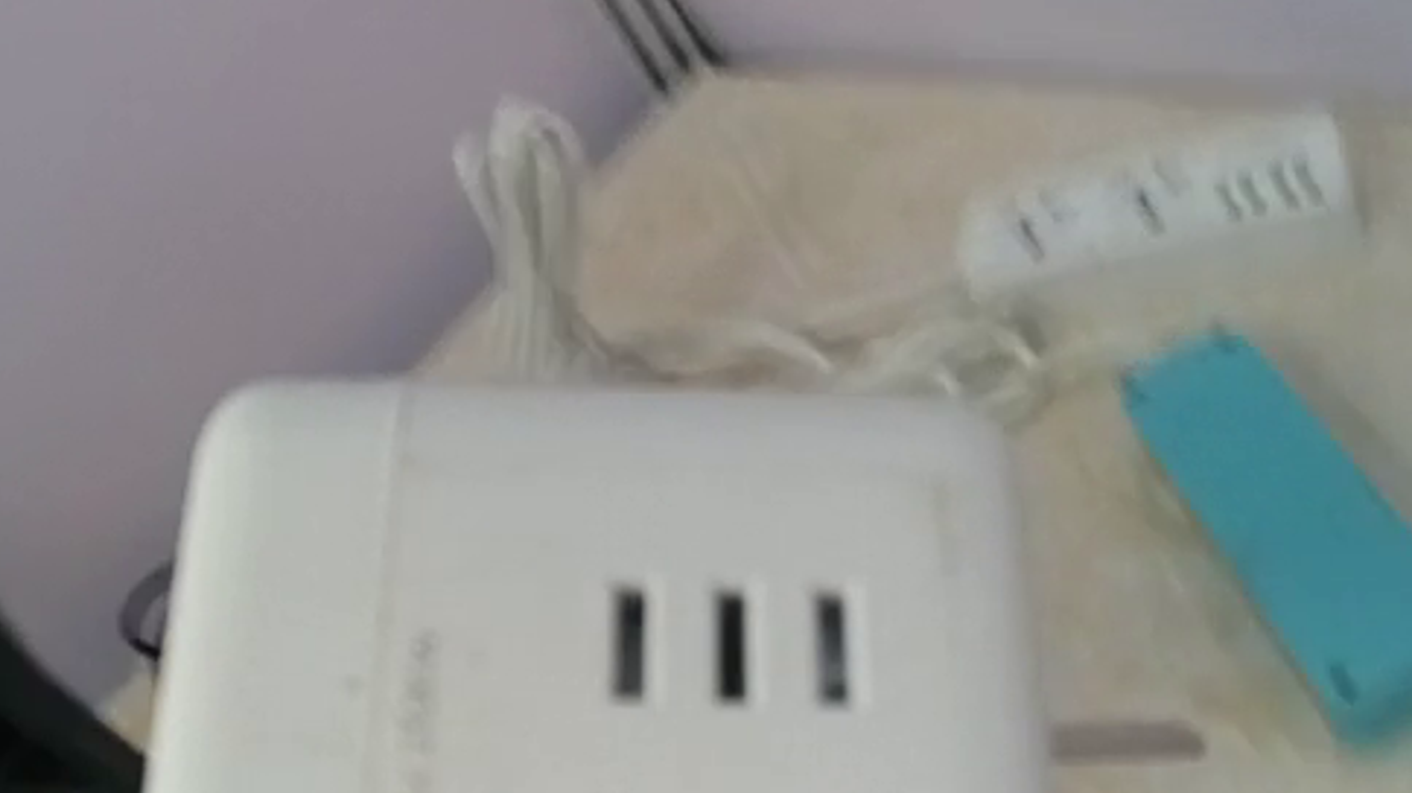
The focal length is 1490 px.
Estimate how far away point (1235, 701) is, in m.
0.426
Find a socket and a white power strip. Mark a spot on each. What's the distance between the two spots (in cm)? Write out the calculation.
Socket: at (631, 695), depth ≈ 8.5 cm
White power strip: at (1267, 185), depth ≈ 53.8 cm
Difference across the image ≈ 27.2 cm
Depth difference = 53.8 - 8.5 = 45.3 cm
Distance = √(difference across the image² + depth difference²) = √(27.2² + 45.3²) = 52.8 cm
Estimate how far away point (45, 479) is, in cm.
77.1
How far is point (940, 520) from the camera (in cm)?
9.2
